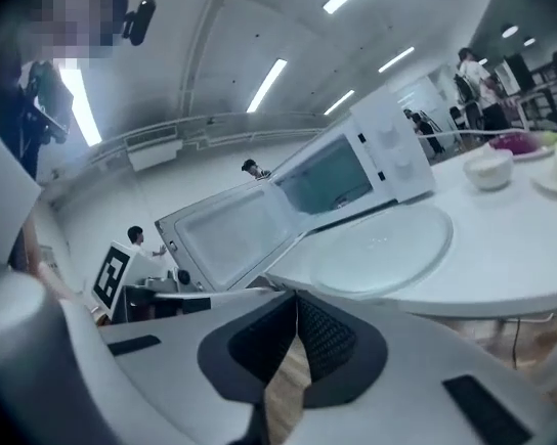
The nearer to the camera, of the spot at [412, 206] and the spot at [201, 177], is the spot at [412, 206].
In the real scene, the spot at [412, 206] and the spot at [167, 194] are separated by 3638 mm, point to point.
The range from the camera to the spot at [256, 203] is 477 mm.
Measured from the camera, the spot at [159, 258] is 2469 mm away.
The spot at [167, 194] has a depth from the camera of 2806 mm.
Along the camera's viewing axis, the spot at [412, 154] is 227 mm out.
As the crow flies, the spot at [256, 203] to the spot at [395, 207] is 393 mm.
